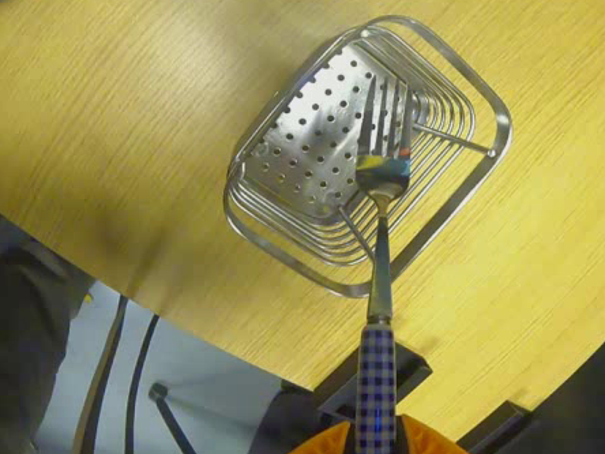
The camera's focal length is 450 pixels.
Along the camera's viewing axis, how much farther is the spot at (226,379) than the spot at (153,64) in millimetres? Answer in JSON.
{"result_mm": 788}

Please tell me the depth of the spot at (295,374) as seen from the camera. Use millimetres. Answer in JSON.
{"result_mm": 296}

Give me the range from the camera to the spot at (526,100). Use millimetres. Answer in JSON.
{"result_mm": 246}

